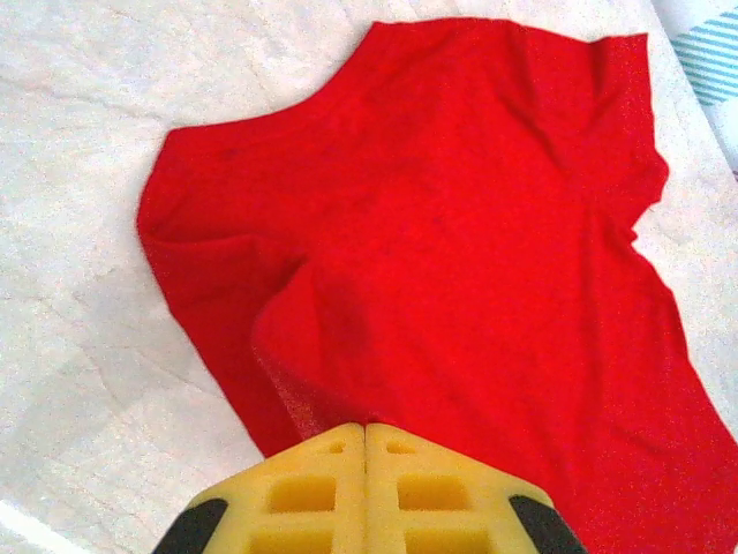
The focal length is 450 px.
The distance from the camera to the red t-shirt at x=461, y=231 exceeds that to the surface at x=74, y=25 by 0.103 metres.
The surface at x=464, y=174 sits 0.327 metres from the camera.
Judging by eye, the surface at x=642, y=396 is 0.414 metres from the camera.
Weighing the surface at x=378, y=327 against the surface at x=604, y=17 for camera distance, the nearer is the surface at x=378, y=327.
